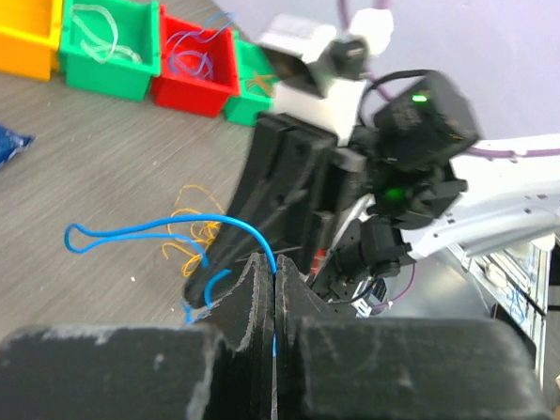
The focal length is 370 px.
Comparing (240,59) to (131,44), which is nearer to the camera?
(131,44)

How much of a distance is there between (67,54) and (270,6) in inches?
17.27

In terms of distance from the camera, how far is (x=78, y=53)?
45.4 centimetres

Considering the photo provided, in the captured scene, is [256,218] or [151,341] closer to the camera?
[151,341]

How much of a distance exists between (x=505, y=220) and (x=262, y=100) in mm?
386

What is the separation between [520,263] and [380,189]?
845 mm

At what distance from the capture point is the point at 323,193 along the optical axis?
0.24m

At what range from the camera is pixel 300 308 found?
0.09 m

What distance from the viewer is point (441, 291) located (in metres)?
0.75

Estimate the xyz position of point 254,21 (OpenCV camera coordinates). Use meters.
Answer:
(-0.055, -0.399, 0.784)

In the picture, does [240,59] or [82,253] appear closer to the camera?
[82,253]

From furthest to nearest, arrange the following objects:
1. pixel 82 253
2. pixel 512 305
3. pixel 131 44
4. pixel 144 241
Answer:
pixel 512 305, pixel 131 44, pixel 144 241, pixel 82 253

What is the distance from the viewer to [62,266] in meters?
0.42

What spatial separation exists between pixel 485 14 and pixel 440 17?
0.07m

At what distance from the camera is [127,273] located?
1.490 feet

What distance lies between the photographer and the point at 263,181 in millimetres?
230

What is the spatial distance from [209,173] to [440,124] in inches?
15.64

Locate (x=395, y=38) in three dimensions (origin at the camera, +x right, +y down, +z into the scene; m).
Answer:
(0.209, -0.312, 0.671)

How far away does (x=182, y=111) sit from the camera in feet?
1.97

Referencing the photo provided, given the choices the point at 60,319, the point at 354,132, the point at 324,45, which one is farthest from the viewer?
the point at 60,319

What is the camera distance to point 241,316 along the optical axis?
8.2 cm

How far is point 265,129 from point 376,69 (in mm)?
573

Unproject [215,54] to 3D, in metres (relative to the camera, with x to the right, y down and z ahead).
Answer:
(-0.112, -0.271, 0.643)
